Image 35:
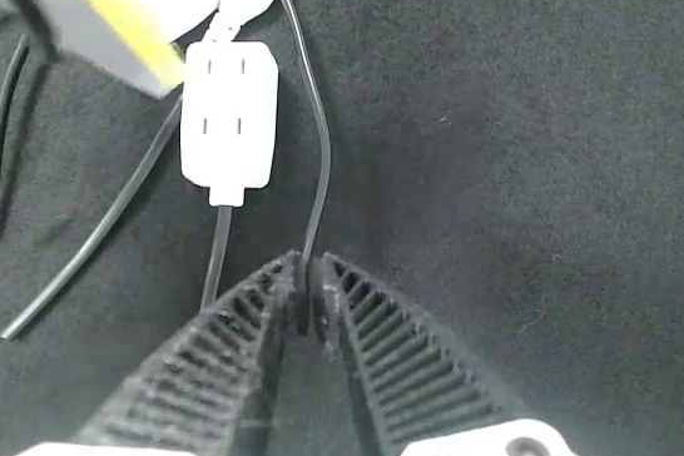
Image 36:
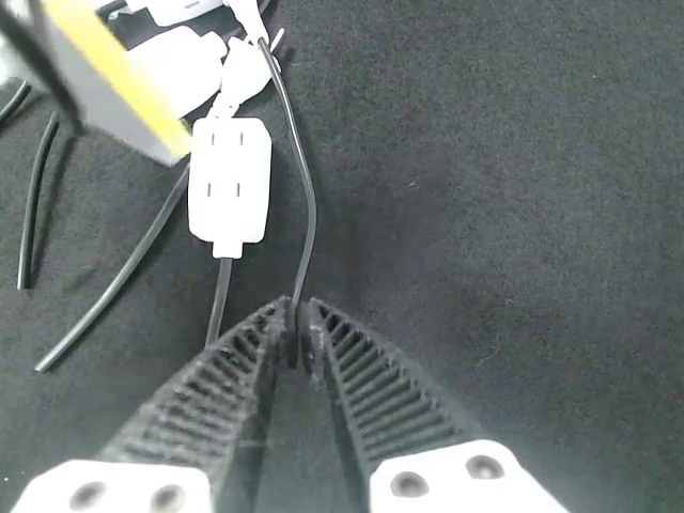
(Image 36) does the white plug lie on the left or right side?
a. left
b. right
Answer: a.
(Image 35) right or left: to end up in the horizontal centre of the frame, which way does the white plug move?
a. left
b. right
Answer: b.
